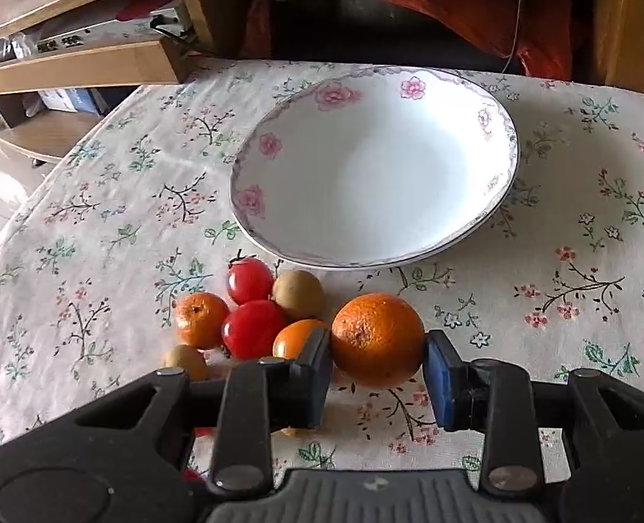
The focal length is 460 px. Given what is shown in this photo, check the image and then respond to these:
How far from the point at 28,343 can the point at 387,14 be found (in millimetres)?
454

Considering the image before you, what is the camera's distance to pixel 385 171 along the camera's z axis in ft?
1.00

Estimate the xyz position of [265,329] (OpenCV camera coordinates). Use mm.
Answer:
(-30, 36, 243)

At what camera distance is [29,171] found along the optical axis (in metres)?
1.10

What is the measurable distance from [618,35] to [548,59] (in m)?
0.13

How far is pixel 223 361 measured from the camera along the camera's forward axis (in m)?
0.26

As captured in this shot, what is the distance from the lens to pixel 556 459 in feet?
0.53

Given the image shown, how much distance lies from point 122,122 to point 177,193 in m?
0.15

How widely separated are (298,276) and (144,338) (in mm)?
114

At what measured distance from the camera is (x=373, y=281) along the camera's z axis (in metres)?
0.27

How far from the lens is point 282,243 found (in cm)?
26.9

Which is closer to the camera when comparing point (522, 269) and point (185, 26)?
point (522, 269)

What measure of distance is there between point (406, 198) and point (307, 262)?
0.274 ft

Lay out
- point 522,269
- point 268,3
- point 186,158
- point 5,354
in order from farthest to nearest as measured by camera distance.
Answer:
point 268,3, point 186,158, point 5,354, point 522,269

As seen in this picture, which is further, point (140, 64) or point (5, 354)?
point (140, 64)

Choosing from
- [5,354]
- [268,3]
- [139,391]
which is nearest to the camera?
[139,391]

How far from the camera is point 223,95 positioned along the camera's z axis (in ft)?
1.40

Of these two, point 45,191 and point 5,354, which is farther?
point 45,191

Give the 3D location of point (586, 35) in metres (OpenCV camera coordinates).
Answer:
(0.293, -0.253, 0.414)

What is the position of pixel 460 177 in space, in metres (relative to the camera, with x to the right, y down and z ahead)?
(0.087, -0.053, 0.280)

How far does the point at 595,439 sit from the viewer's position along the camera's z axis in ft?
0.20

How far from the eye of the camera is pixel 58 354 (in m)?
0.29

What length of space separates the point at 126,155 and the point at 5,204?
1.37 m
